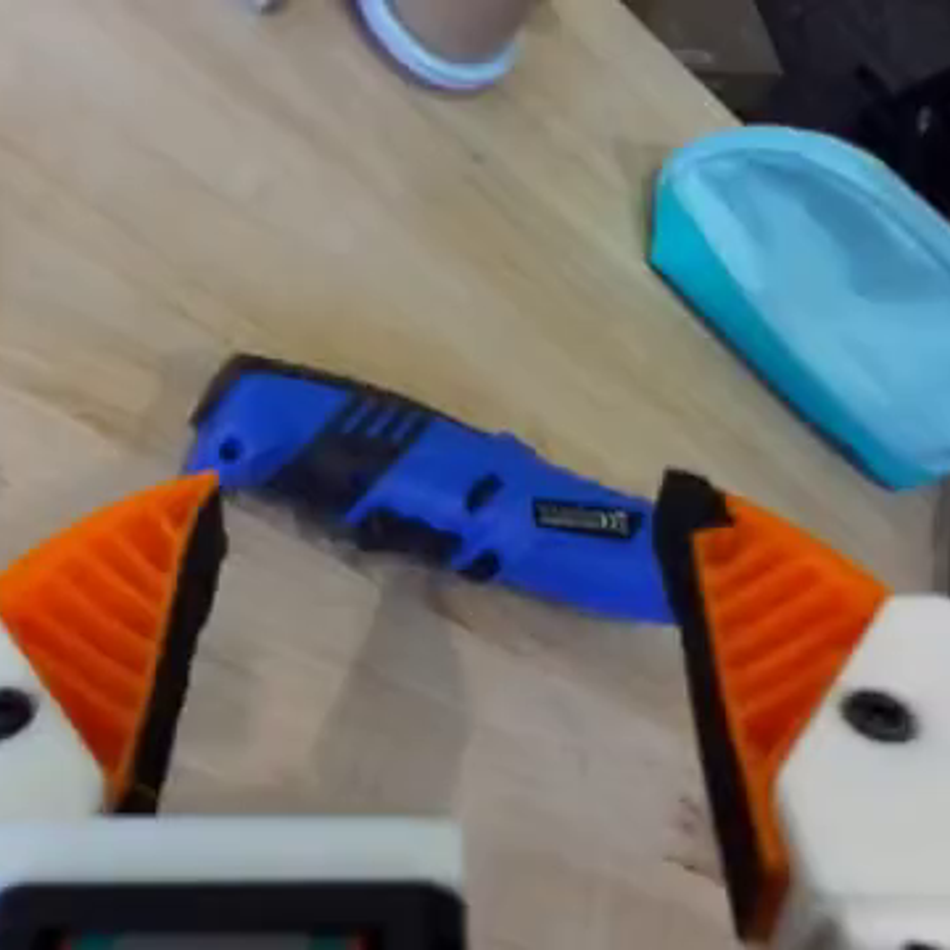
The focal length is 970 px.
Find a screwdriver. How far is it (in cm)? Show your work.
Pixel: (423, 494)
Opposite edges: (419, 558), (467, 426)
Size in pixels = √((467 - 419)² + (558 - 426)²) = 140 px
Physical size ≈ 4.4 cm
Distance = focal length × physical size / size in pixels = 970 × 4.4 / 140 = 30.5 cm
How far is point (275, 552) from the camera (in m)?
0.303
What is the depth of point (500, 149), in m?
0.396
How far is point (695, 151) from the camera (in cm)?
41.5
